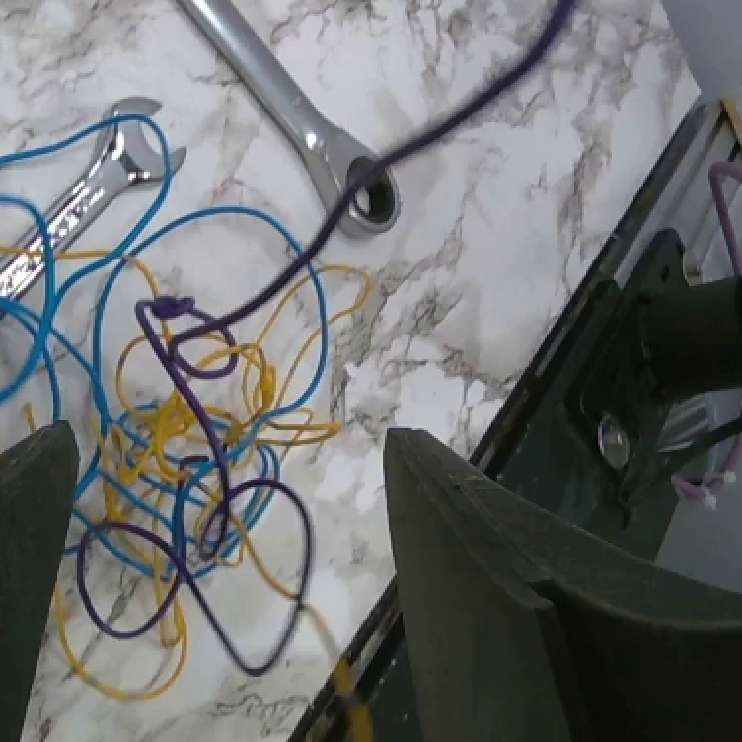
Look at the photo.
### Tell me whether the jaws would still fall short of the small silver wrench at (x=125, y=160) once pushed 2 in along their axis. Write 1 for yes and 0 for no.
1

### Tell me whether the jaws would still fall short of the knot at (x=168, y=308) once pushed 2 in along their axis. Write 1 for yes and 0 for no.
1

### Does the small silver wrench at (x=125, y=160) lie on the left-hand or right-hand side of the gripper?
left

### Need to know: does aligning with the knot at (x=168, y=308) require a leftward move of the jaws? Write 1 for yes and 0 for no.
1

